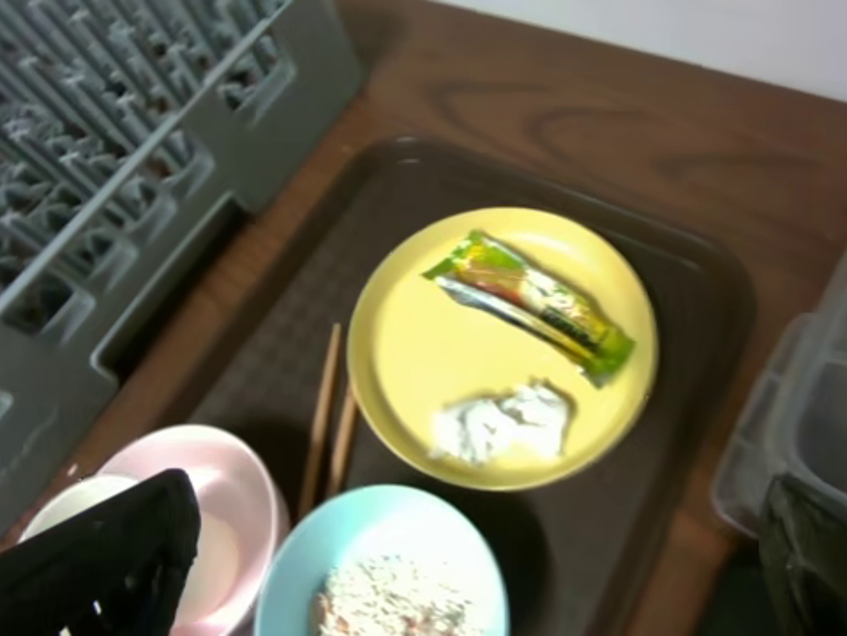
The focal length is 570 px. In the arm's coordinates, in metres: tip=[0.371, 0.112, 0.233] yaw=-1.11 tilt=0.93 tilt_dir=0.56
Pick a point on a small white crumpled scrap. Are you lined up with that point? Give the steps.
Small white crumpled scrap: at (509, 424)
Where the gripper would land if lowered vertically: (535, 592)
Offset right in the image ≈ -0.009 m
Offset up in the image ≈ 0.085 m
Image right, in the arm's axes = (cos(yaw), sin(yaw)) = (cos(-1.11), sin(-1.11)) = (0.445, -0.896)
Image up, in the arm's axes = (-sin(yaw), cos(yaw)) = (0.896, 0.445)
Move = offset right * image right + offset up * image up = -0.009 * (0.445, -0.896) + 0.085 * (0.896, 0.445) = (0.072, 0.046) m
Goal = tip + move = (0.371, 0.112) + (0.072, 0.046) = (0.443, 0.158) m
Distance to move = sqrt(0.072^2 + 0.046^2) = 0.085 m
Lined up (within 0.02 m)? 0.085 >= 0.02, so no
